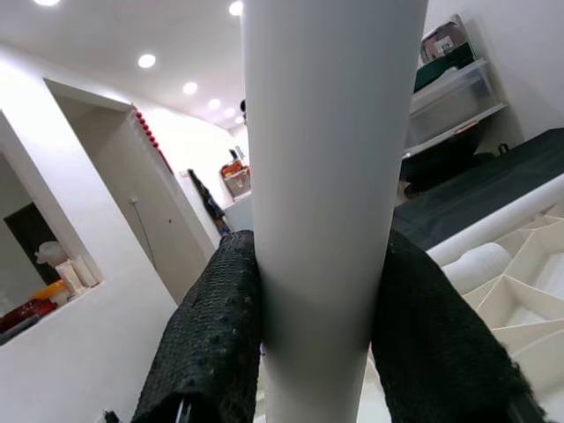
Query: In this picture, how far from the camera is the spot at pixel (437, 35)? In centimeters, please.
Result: 93.3 cm
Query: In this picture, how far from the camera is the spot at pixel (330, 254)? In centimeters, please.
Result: 6.6 cm
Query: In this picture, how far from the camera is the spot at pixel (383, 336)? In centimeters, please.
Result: 7.3 cm
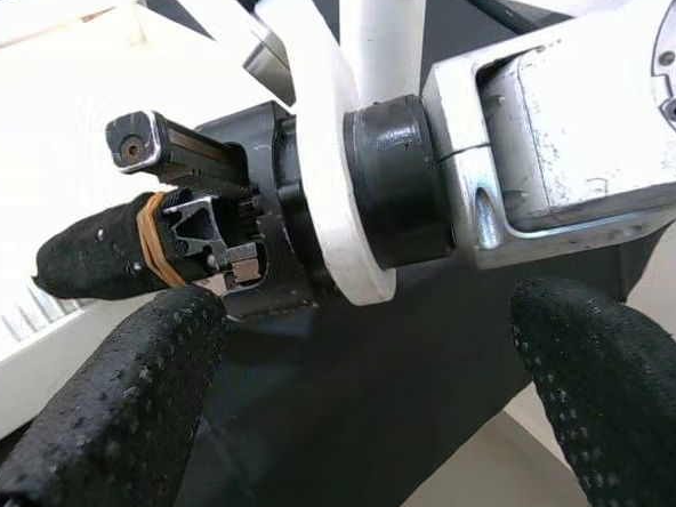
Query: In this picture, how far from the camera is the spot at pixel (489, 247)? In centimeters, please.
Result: 10.0 cm
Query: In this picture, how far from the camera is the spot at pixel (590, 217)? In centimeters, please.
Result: 10.0 cm
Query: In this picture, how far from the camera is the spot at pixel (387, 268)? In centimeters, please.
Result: 11.8 cm
